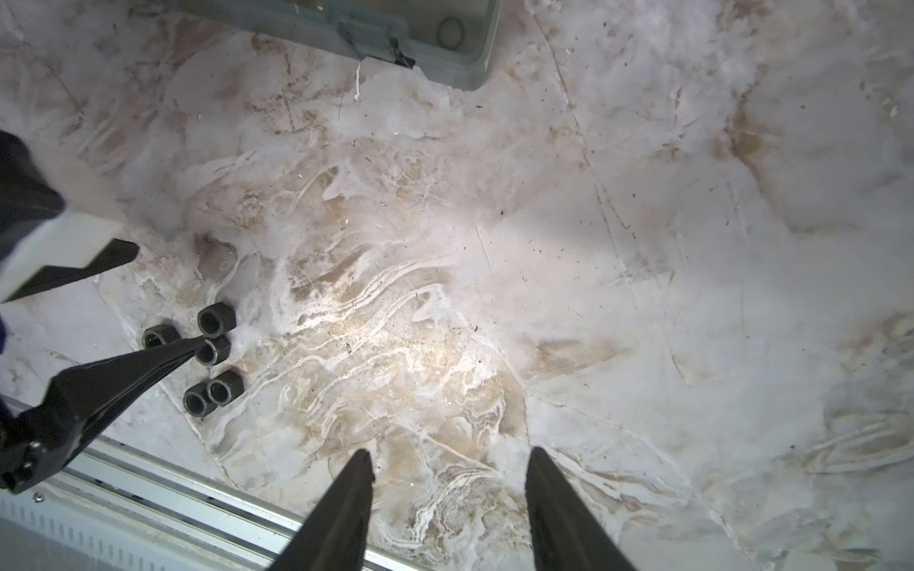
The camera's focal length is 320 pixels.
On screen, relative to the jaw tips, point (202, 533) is lower.
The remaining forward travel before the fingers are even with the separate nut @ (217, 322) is 14 centimetres.
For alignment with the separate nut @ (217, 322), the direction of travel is left.
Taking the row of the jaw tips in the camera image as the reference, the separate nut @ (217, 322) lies above it.
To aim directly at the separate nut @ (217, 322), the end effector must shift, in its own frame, down.
